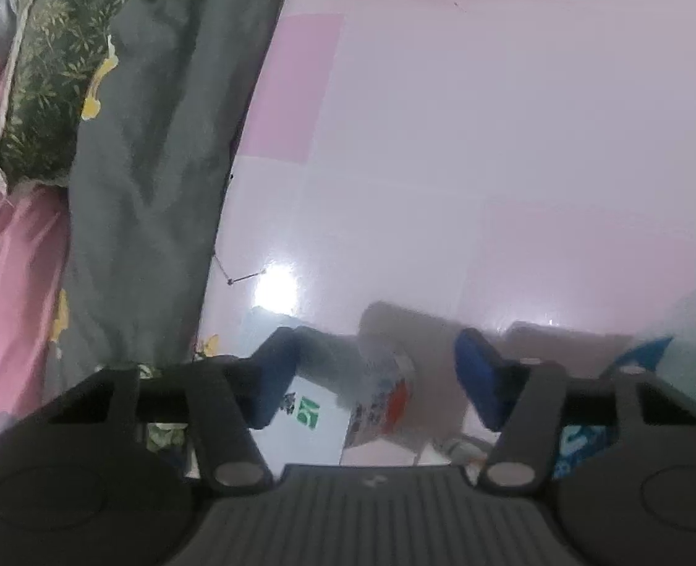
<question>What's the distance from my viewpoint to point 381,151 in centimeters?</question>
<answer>Around 21 centimeters.</answer>
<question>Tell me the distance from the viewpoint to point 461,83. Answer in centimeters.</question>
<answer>Around 19 centimeters.</answer>
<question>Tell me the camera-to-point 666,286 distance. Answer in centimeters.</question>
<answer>Around 13 centimeters.</answer>
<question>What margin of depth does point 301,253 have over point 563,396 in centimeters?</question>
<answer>Around 16 centimeters.</answer>
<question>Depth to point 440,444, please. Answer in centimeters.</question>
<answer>Around 18 centimeters.</answer>
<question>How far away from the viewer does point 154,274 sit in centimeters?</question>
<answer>Around 28 centimeters.</answer>
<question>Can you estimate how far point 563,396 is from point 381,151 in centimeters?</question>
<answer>Around 16 centimeters.</answer>
